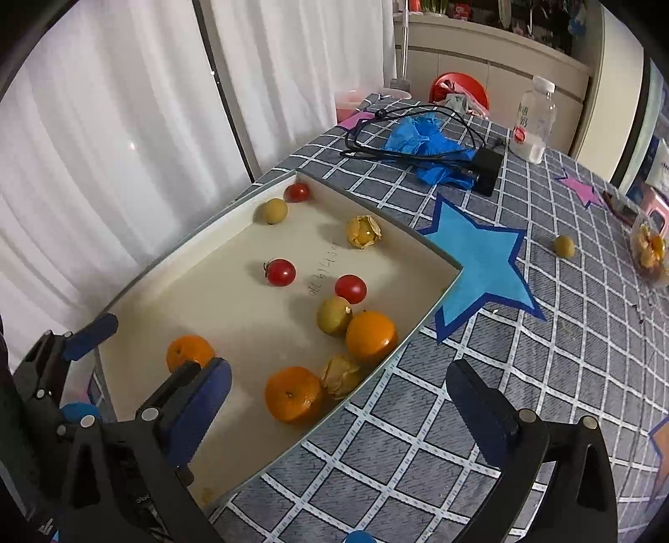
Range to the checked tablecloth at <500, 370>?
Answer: 0.161 m.
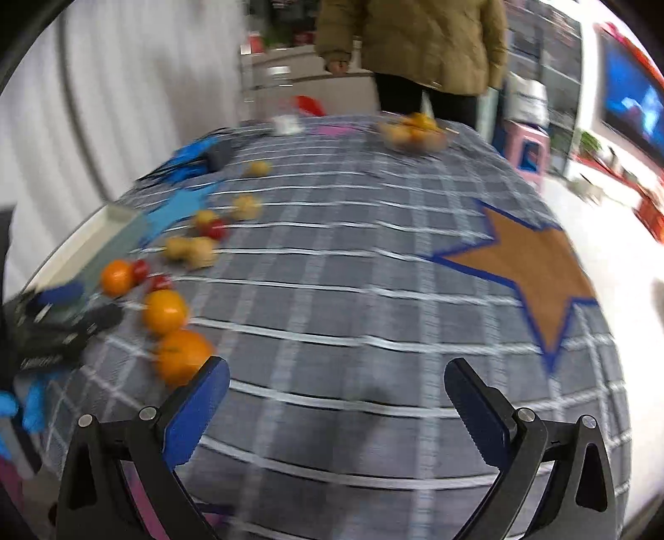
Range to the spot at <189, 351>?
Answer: 0.124 m.
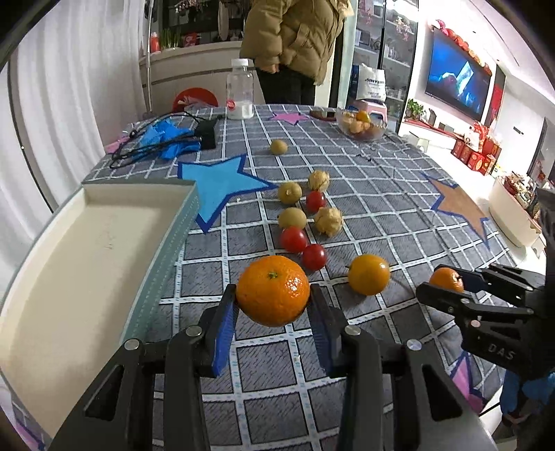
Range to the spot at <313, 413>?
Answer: 0.102 m.
